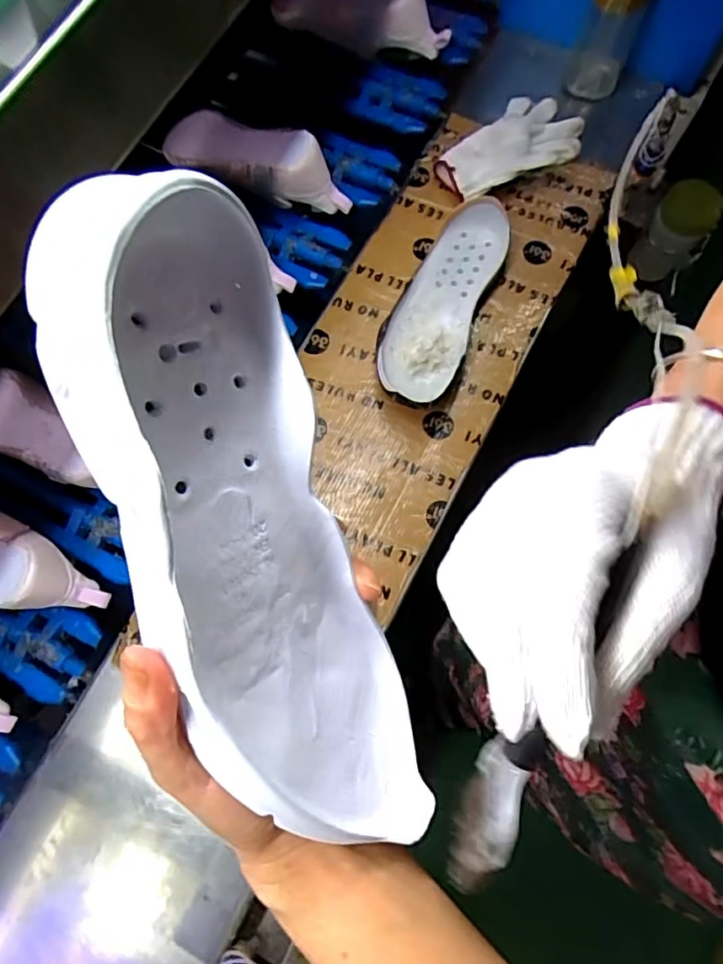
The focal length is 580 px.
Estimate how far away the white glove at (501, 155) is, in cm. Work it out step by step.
Endpoints: (436, 175), (583, 118)
Physical size ≈ 18.4 cm
Size in the image = √((583 - 436)² + (175 - 118)²) = 158 px
Depth = focal length · physical size / size in the image = 580 · 18.4 / 158 = 67.5 cm
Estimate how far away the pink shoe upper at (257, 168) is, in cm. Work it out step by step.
Endpoints: (164, 156), (344, 194)
Physical size ≈ 22.1 cm
Size in the image = √((344 - 164)² + (194 - 156)²) = 184 px
Depth = focal length · physical size / size in the image = 580 · 22.1 / 184 = 69.7 cm
